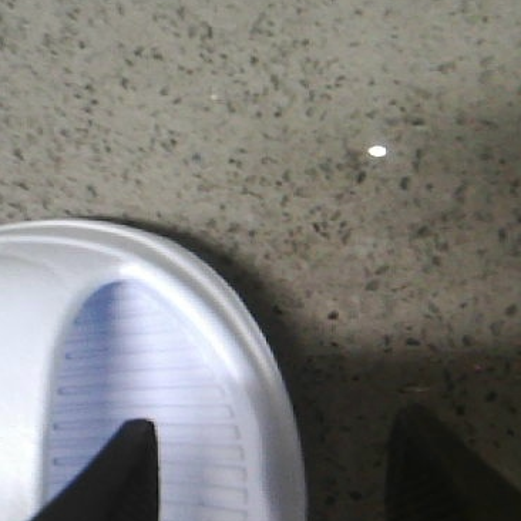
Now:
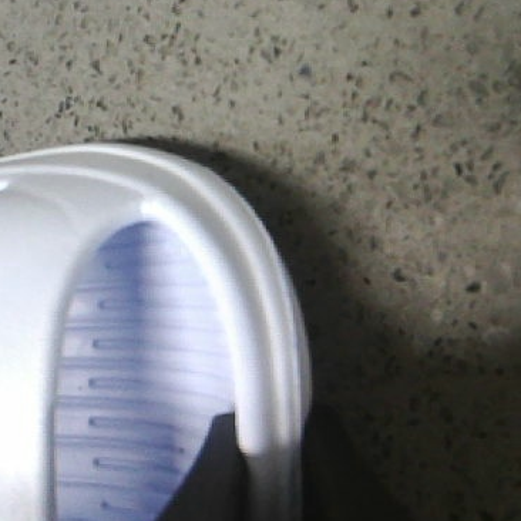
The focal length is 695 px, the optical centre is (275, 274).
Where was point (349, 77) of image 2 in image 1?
[231, 161]
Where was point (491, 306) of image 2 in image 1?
[346, 329]
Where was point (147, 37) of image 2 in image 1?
[64, 131]
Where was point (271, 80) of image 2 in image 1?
[169, 164]
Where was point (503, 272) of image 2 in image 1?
[353, 302]
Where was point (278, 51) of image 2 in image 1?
[174, 142]
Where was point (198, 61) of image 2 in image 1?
[108, 150]
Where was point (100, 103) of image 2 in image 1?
[22, 184]
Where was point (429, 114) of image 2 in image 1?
[292, 188]
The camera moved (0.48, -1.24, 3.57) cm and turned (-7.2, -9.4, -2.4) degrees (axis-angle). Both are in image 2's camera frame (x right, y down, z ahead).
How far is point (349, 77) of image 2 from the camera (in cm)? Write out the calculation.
Same point in image 1: (231, 161)
Lens distortion: small
Corrected for the turn = (231, 161) rotated by (7.2, 9.4, 2.4) degrees = (353, 69)
Disparity in y = 69 − 77 = -8 px, too small to triangulate
Depth by eye ≈ 14.0 cm
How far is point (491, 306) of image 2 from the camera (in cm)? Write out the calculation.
Same point in image 1: (346, 329)
Lens distortion: small
Corrected for the turn = (346, 329) rotated by (7.2, 9.4, 2.4) degrees = (463, 247)
Disparity in y = 247 − 306 = -59 px
Pixels from centre = 247 − 274 = -27 px
Depth = (focal length × move down − pixels from centre × move ahead) / disparity = (695 × (-1.24) − (-27) × 3.57) / (-59) = (-861.8 − (-96.39)) / (-59) = -765.41 / (-59) = 13.0 cm
